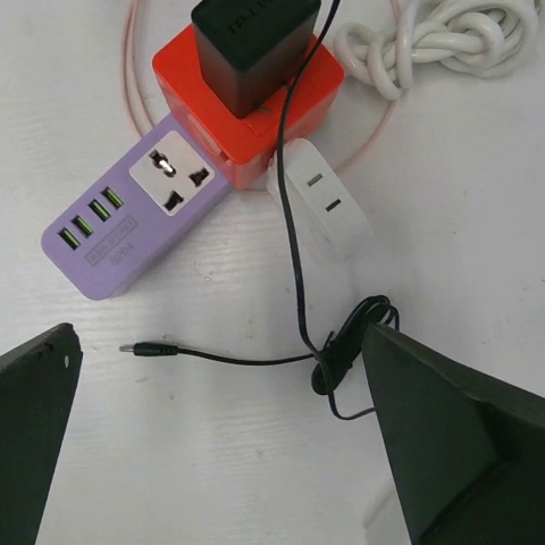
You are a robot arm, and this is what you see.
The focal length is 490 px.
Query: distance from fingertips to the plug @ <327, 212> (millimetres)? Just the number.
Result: 79
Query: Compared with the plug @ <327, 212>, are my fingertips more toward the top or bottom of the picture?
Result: bottom
